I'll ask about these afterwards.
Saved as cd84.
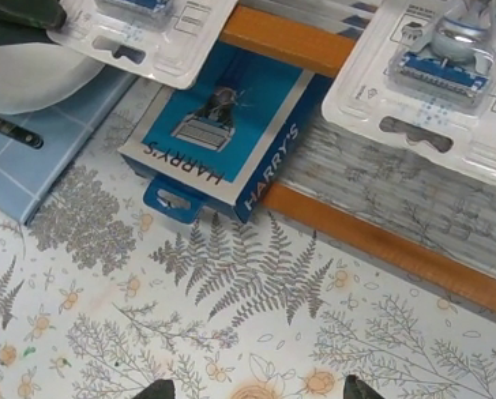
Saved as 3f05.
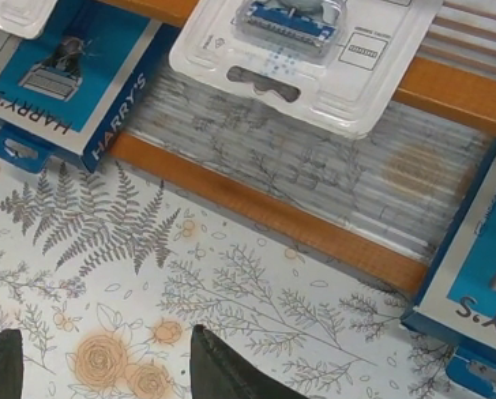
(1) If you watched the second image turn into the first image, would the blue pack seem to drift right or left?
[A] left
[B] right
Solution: [B]
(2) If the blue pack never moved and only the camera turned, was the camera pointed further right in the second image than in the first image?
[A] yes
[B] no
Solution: [A]
